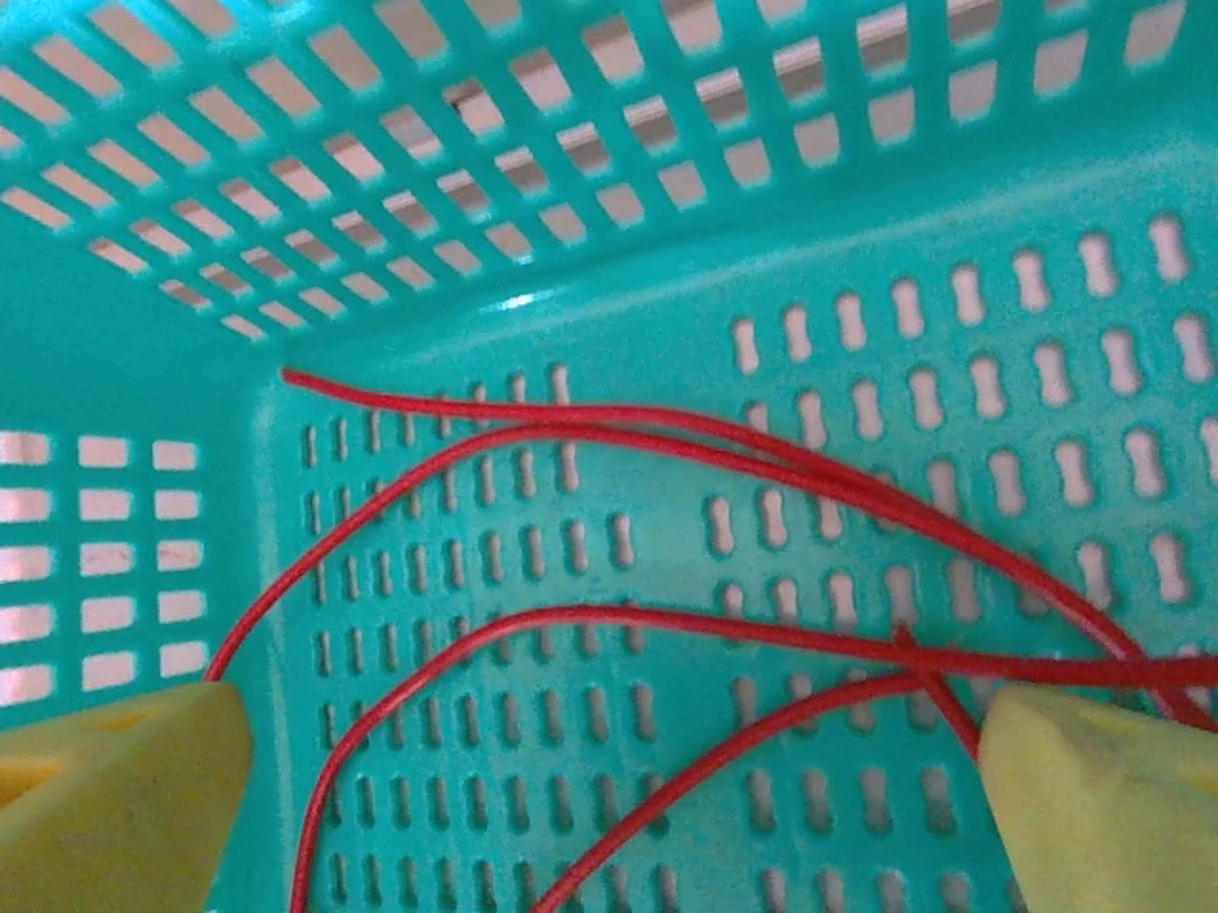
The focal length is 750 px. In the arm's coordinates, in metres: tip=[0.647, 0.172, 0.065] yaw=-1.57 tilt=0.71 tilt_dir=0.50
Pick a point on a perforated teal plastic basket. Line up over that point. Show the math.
Perforated teal plastic basket: at (903, 236)
Spot straight below the gripper: (698, 680)
Gap right in the image ≈ 0.036 m
Gap up in the image ≈ 0.072 m
Image right, in the arm's axes = (cos(yaw), sin(yaw)) = (cos(-1.57), sin(-1.57)) = (0.001, -1.000)
Image up, in the arm's axes = (-sin(yaw), cos(yaw)) = (1.000, 0.001)
Move = gap right * image right + gap up * image up = 0.036 * (0.001, -1.000) + 0.072 * (1.000, 0.001) = (0.072, -0.036) m
New position = tip + move = (0.647, 0.172) + (0.072, -0.036) = (0.719, 0.136) m
Distance to move = sqrt(0.072^2 + (-0.036)^2) = 0.080 m
Lined up before moving (within 0.02 m)? 0.080 >= 0.02, so no
